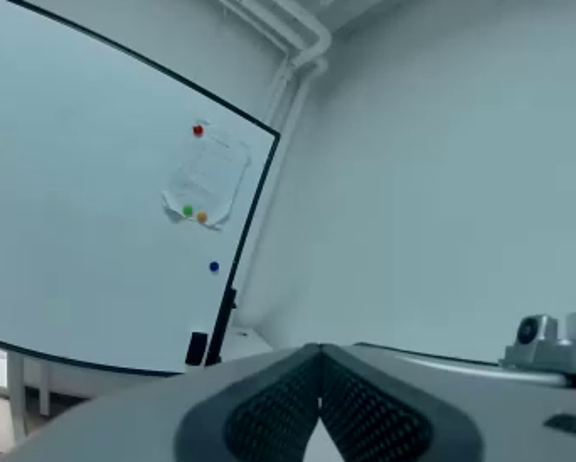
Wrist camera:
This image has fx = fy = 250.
The distance from the camera to the spot at pixel 117,226 comes out to 63.8 cm.
A string stretched from the spot at pixel 128,289 to the spot at pixel 415,58 would measure 197.5 cm.
The depth at the spot at pixel 458,252 is 92.6 cm.
The distance from the camera to the spot at pixel 265,273 minus the distance to the spot at pixel 128,289 comes out to 120.1 cm.
The depth of the spot at pixel 196,130 is 73.6 cm.
The spot at pixel 285,112 has a depth from the camera of 188.5 cm.
